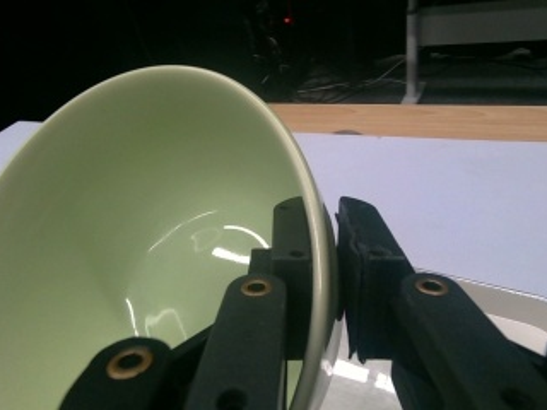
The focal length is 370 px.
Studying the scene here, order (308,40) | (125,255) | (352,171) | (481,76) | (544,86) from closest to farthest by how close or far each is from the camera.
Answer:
(125,255) < (352,171) < (544,86) < (481,76) < (308,40)

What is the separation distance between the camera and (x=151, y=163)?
175 mm

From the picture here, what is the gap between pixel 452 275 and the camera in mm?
236

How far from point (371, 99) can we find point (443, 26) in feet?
1.35

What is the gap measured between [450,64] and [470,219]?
1.82 meters

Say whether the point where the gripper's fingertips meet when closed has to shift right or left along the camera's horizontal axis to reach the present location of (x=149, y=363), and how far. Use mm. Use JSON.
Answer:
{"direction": "left", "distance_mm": 32}

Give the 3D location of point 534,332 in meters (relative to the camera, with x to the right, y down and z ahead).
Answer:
(0.143, 0.070, 0.196)

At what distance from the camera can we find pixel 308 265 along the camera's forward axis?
0.247ft

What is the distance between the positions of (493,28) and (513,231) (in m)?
1.47

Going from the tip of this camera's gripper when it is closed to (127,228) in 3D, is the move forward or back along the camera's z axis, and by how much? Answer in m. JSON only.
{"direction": "forward", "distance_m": 0.071}

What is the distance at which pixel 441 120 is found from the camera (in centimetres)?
39.9

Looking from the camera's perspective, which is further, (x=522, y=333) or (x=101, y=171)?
(x=522, y=333)

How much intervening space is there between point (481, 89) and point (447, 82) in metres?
0.15

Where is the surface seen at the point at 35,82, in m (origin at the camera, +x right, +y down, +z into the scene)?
(-0.747, -0.384, 1.192)

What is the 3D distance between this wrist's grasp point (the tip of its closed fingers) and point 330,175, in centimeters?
23.4

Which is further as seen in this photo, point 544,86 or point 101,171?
point 544,86

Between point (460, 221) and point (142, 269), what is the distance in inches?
8.62

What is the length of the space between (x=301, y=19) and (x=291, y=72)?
252 millimetres

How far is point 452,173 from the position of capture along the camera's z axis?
30.6 centimetres

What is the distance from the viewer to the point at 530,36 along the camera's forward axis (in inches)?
52.84

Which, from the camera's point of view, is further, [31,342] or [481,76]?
[481,76]

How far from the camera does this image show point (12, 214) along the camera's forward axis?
0.523 feet

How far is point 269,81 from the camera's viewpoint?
1791 millimetres

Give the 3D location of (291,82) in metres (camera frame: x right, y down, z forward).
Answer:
(0.095, -0.634, 1.924)

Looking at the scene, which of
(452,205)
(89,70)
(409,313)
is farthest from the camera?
(89,70)

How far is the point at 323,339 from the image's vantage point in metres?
0.07

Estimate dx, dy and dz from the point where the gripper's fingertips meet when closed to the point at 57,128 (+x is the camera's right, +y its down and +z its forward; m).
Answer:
(-0.104, -0.038, 0.046)
